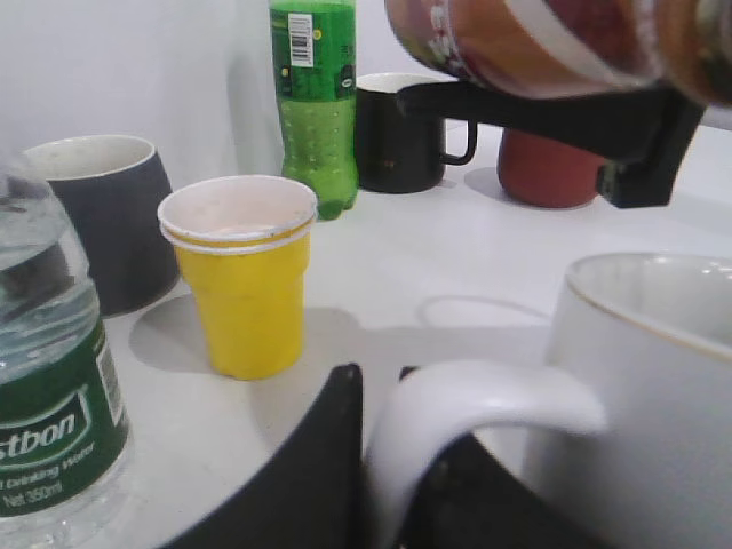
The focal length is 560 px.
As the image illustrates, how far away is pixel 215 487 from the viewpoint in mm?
220

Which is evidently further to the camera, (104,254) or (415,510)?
(104,254)

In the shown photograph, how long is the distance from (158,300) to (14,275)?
185 mm

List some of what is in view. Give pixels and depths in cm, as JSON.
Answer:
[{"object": "yellow paper cup", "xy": [243, 276], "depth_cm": 24.1}]

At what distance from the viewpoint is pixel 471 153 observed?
1.640 ft

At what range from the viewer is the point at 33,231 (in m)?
0.162

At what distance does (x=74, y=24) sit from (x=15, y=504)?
1.018 feet

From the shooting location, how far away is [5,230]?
0.156 m

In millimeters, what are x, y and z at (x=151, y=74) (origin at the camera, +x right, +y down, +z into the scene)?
(-157, -132, 416)

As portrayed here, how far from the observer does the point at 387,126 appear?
45.7 cm

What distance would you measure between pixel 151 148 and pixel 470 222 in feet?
0.767

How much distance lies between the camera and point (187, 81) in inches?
17.14

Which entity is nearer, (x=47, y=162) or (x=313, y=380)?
(x=313, y=380)

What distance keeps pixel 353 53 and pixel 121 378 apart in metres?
0.261

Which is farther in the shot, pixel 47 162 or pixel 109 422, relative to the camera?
pixel 47 162

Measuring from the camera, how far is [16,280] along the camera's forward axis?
0.514ft

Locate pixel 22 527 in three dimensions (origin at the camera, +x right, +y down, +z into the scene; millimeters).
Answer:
(-112, 90, 185)

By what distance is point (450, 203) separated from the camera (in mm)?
468
